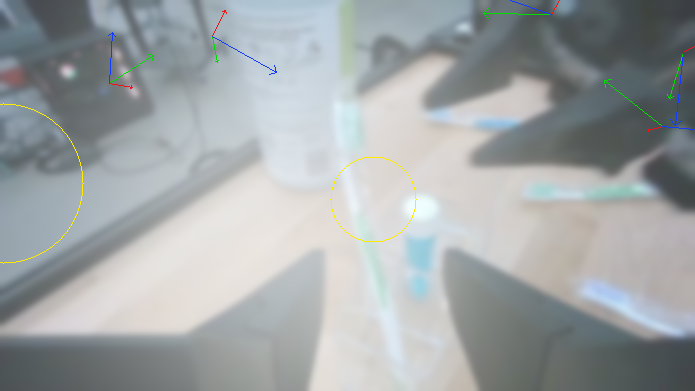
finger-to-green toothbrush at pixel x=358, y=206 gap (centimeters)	10
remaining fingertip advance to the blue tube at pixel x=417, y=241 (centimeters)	12
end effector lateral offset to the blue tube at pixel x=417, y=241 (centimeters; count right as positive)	+3
